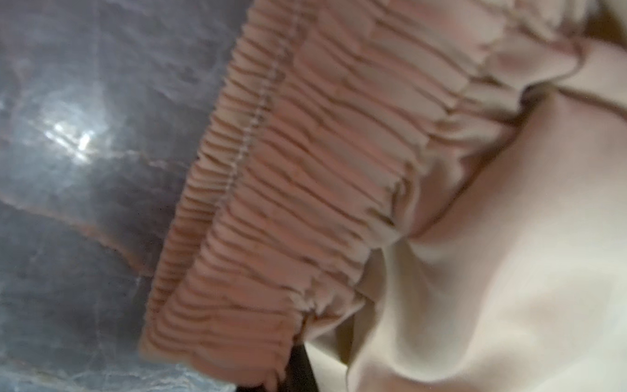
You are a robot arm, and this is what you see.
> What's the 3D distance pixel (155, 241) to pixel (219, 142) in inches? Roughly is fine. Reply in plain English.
About 1 inch apart.
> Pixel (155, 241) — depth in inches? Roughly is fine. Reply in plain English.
Depth: 3 inches.
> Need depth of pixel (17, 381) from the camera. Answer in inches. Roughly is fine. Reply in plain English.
Roughly 3 inches from the viewpoint.
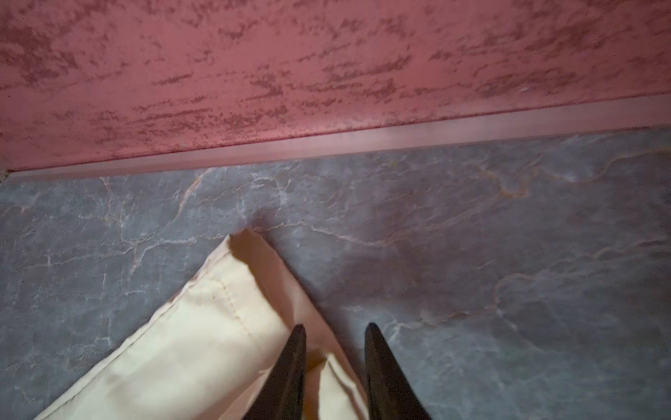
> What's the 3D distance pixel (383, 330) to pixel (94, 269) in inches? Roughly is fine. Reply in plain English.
About 11 inches apart.
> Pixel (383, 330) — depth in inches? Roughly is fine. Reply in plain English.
Depth: 5 inches.
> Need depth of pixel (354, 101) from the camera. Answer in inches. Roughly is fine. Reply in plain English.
Roughly 7 inches from the viewpoint.
